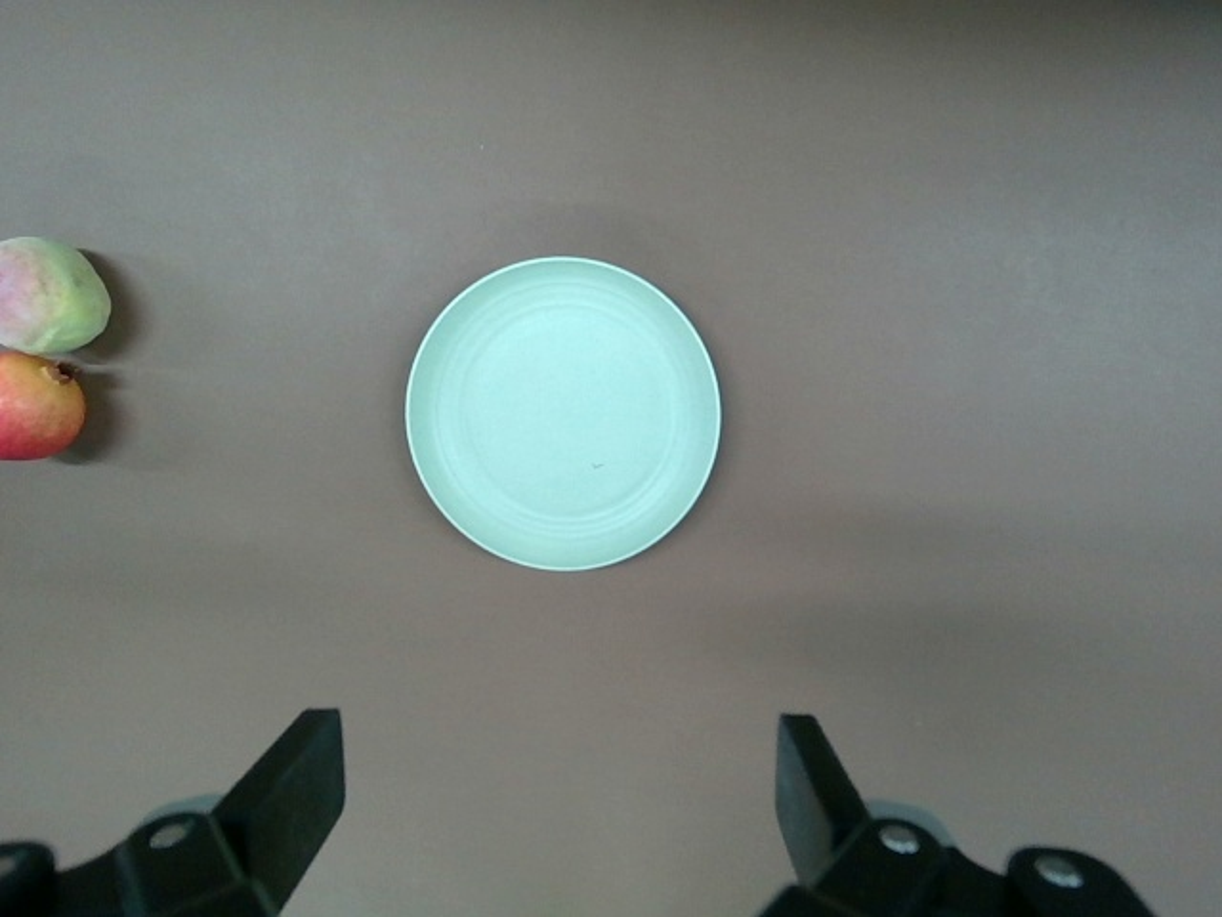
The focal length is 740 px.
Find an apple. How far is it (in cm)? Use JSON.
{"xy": [35, 405], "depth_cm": 50.7}
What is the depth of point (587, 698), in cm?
58.8
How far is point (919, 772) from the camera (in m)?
0.591
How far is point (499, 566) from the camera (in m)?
0.573
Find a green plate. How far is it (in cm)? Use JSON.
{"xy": [564, 413], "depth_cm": 54.8}
